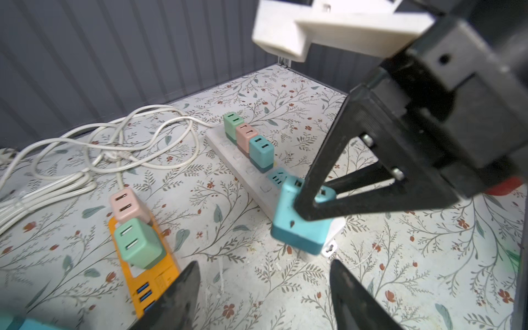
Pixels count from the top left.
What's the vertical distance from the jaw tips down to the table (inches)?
Approx. 6.6 in
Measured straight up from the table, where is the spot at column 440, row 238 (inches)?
Approx. 0.0 in
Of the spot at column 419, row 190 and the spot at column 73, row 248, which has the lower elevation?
The spot at column 73, row 248
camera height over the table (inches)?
Approx. 10.7 in
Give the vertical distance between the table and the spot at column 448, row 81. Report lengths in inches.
Approx. 9.6 in
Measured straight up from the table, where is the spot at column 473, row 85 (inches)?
Approx. 9.6 in
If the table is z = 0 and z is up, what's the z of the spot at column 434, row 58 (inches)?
Approx. 9.8 in
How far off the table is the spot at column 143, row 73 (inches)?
Approx. 2.8 in
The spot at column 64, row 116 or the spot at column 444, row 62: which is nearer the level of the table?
The spot at column 64, row 116
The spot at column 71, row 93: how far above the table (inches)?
Approx. 2.7 in
